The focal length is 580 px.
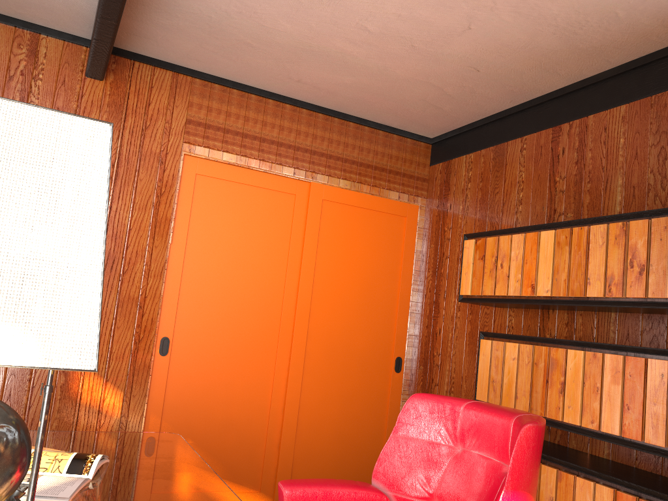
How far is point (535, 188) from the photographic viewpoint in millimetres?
3280

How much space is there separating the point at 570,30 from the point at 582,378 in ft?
5.04

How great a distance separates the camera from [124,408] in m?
3.22

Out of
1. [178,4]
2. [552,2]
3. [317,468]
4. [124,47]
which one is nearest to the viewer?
[552,2]

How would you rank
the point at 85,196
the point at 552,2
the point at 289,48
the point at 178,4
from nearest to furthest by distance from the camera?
the point at 85,196
the point at 552,2
the point at 178,4
the point at 289,48

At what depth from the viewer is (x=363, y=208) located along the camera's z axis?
4.01 m

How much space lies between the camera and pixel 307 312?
3.76 metres

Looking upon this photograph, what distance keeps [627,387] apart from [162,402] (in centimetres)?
243

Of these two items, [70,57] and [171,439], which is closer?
[171,439]

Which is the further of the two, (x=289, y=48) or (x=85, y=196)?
(x=289, y=48)

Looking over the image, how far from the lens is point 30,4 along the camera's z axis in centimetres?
290

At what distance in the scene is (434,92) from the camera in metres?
3.43

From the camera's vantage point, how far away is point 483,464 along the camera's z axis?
72.9 inches

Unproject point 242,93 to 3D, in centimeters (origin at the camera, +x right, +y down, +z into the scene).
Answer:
(-57, -99, 364)

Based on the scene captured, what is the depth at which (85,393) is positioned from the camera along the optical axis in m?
3.13

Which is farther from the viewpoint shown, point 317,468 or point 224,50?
point 317,468

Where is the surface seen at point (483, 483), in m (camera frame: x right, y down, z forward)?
(0.47, 0.73, 1.82)

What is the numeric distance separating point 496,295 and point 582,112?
3.52ft

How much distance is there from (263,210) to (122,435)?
1.77 metres

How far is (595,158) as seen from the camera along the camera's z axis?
2941 millimetres

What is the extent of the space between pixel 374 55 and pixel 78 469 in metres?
2.35

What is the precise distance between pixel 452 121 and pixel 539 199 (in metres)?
0.93

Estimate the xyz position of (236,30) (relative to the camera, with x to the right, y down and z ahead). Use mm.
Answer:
(-496, -1119, 2940)
